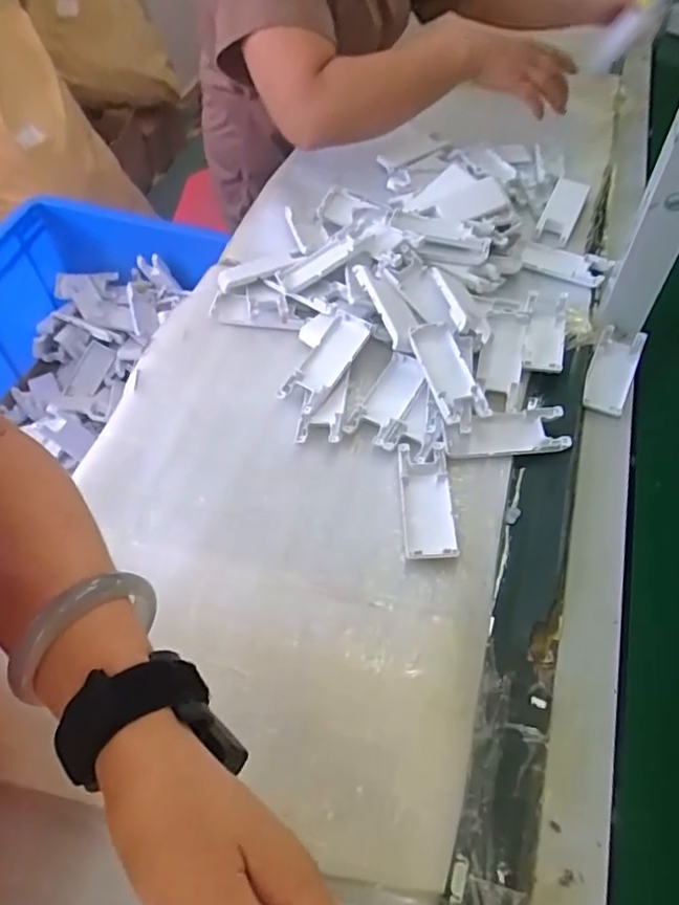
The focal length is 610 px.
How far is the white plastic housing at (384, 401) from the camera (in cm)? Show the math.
Edges: (403, 354), (350, 433)
Physical size: about 8.7 cm
Size in the image = sqrt((403 - 350)^2 + (433 - 354)^2) = 95 px
Depth = focal length * physical size / size in the image = 610 * 8.7 / 95 = 55.9 cm
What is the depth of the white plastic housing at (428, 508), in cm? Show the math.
Edges: (407, 443), (415, 560)
Physical size: about 9.5 cm
Size in the image = sqrt((415 - 407)^2 + (560 - 443)^2) = 117 px
Depth = focal length * physical size / size in the image = 610 * 9.5 / 117 = 49.5 cm
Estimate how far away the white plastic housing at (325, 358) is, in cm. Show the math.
Edges: (369, 323), (301, 412)
Physical size: about 10.5 cm
Size in the image = sqrt((369 - 301)^2 + (412 - 323)^2) = 112 px
Depth = focal length * physical size / size in the image = 610 * 10.5 / 112 = 57.2 cm
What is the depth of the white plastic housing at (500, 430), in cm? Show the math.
Edges: (446, 451), (571, 439)
Physical size: about 10.9 cm
Size in the image = sqrt((571 - 446)^2 + (451 - 439)^2) = 126 px
Depth = focal length * physical size / size in the image = 610 * 10.9 / 126 = 52.8 cm
